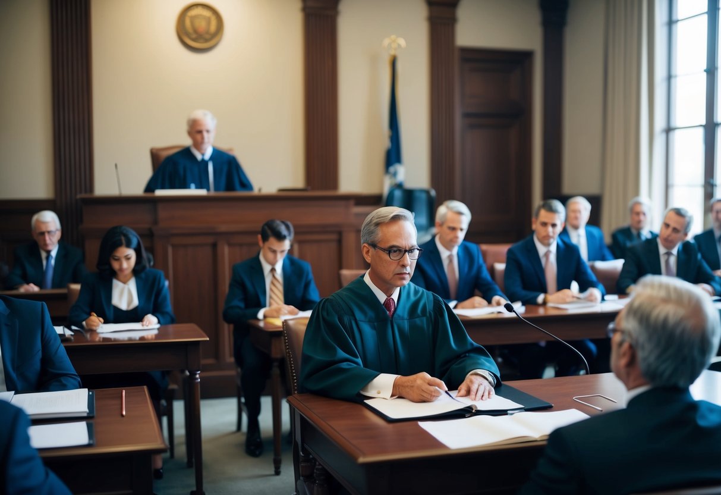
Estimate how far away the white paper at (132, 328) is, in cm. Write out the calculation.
Edges: (98, 328), (160, 326)
True size parallel to the image plane ≈ 33.3 cm
Apparent size = √((160 - 98)² + (328 - 326)²) = 62 px
Focal length ≈ 750 px
Distance = focal length × true size / apparent size = 750 × 33.3 / 62 = 402.8 cm
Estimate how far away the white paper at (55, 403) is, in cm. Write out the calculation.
Edges: (10, 400), (91, 393)
True size parallel to the image plane ≈ 25.1 cm
Apparent size = √((91 - 10)² + (400 - 393)²) = 81 px
Distance = focal length × true size / apparent size = 750 × 25.1 / 81 = 232.4 cm
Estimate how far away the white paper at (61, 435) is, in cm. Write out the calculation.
Edges: (30, 438), (92, 432)
True size parallel to the image plane ≈ 16.8 cm
Apparent size = √((92 - 30)² + (438 - 432)²) = 62 px
Distance = focal length × true size / apparent size = 750 × 16.8 / 62 = 203.2 cm
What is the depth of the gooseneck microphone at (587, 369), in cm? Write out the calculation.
Edges: (505, 302), (590, 369)
True size parallel to the image plane ≈ 38.4 cm
Apparent size = √((590 - 505)² + (369 - 302)²) = 108 px
Distance = focal length × true size / apparent size = 750 × 38.4 / 108 = 266.7 cm
